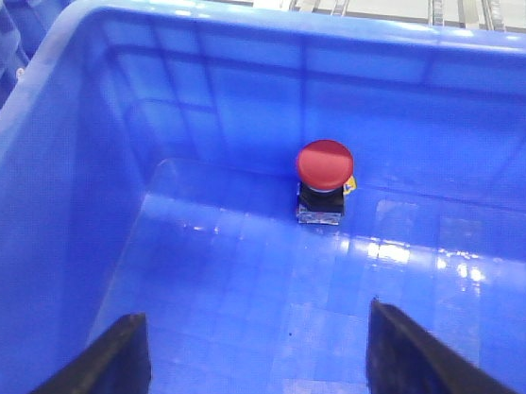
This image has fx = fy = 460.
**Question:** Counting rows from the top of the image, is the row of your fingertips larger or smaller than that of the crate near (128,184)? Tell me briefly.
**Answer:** The row number is larger for the fingertips.

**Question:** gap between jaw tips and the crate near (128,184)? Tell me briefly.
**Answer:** 272 millimeters, roughly.

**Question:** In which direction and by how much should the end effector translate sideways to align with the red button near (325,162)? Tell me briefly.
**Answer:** For the red button near (325,162): 49 millimeters right.

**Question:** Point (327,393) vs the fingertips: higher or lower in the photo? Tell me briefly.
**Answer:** Point (327,393) is lower in the photo.

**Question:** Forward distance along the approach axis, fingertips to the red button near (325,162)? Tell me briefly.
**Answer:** Something like 198 millimeters.

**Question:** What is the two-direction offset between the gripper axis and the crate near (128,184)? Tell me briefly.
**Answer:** Move the gripper 96 millimeters left and 33 millimeters down.

